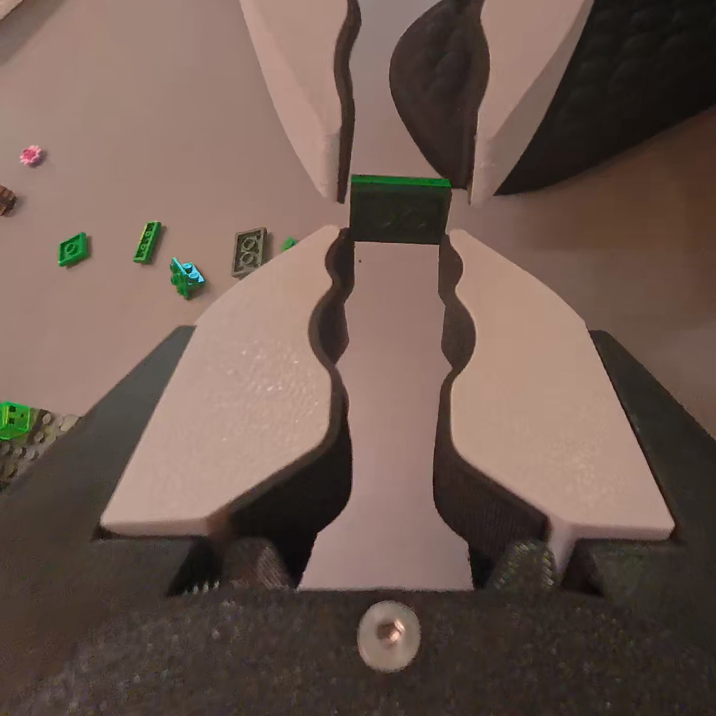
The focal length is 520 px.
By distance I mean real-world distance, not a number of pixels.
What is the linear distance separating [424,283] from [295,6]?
0.132m

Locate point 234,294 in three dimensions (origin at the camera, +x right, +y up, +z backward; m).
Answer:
(-0.023, 0.013, -0.103)

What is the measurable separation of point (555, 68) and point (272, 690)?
0.386ft

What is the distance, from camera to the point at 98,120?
343mm

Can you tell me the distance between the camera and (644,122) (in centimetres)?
19.3

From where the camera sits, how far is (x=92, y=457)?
7.6cm

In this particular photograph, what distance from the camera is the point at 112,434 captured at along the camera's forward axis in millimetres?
78

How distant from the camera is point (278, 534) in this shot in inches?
2.95

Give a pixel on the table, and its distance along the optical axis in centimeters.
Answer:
(112, 83), 35.3 centimeters

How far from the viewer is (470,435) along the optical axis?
0.247ft

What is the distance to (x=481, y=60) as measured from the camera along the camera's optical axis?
0.107 meters

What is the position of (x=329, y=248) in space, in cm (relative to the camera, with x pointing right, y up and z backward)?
(-0.6, 2.5, -11.4)

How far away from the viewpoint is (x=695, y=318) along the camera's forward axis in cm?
17.7
